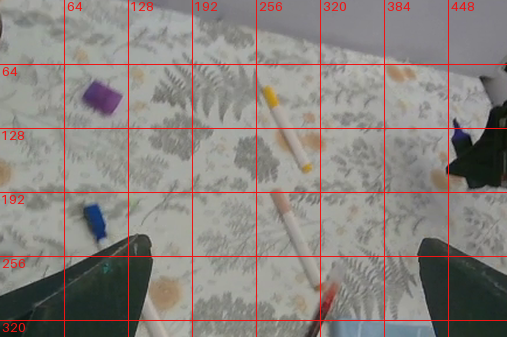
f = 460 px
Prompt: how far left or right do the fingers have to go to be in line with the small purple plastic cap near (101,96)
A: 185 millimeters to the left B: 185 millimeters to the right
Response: A

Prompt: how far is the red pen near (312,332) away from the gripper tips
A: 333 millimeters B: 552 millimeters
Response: A

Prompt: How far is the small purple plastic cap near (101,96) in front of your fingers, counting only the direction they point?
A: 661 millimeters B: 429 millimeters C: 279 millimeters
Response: C

